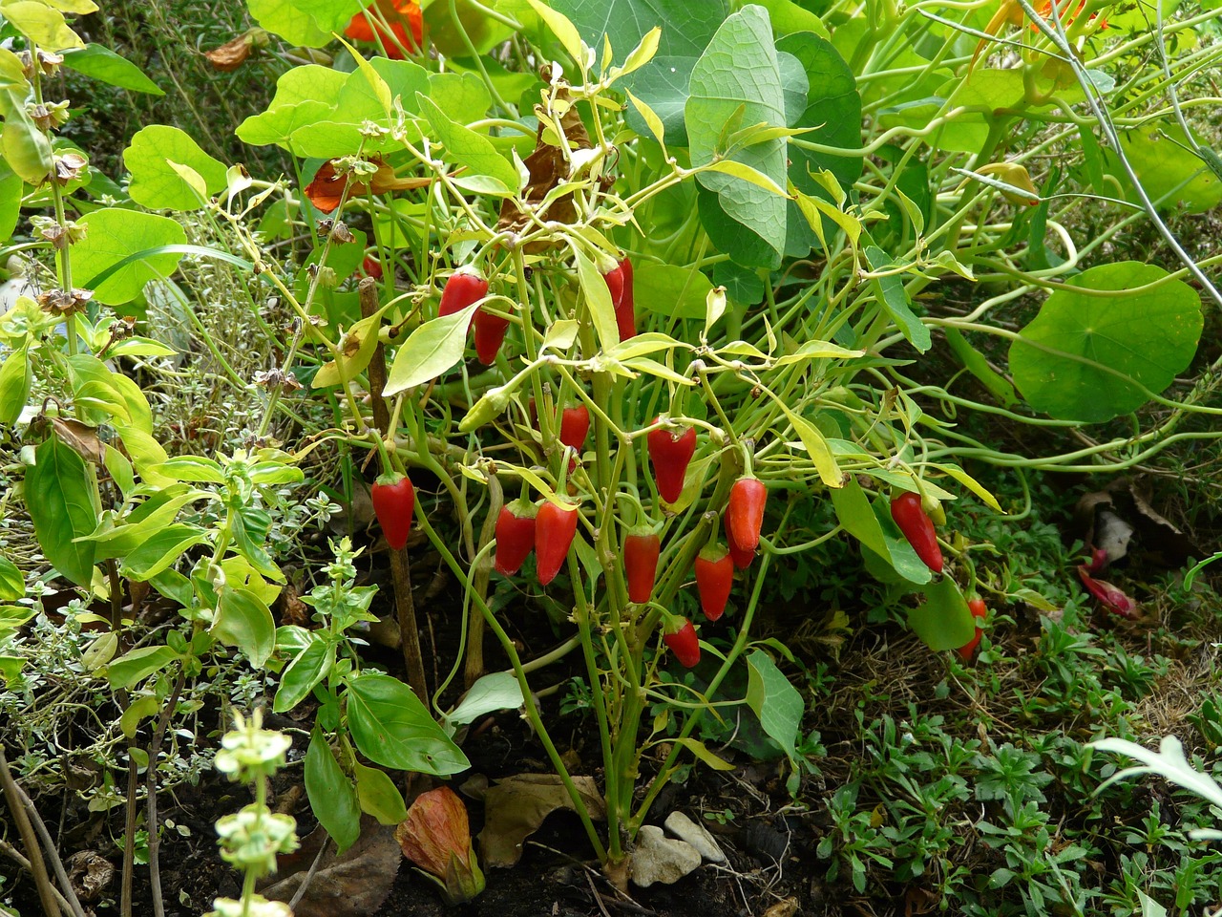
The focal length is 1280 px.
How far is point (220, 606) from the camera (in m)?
0.420
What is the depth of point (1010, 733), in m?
0.618
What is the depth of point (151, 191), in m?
0.559
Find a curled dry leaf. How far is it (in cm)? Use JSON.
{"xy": [546, 175], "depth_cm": 45.7}
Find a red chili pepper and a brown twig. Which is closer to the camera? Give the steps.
Red chili pepper: at (624, 301), depth ≈ 45.4 cm
Brown twig: at (397, 557), depth ≈ 52.3 cm
Comparison: 45.4 < 52.3
Closer: red chili pepper
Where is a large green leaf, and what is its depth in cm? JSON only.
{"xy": [825, 125], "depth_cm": 55.8}
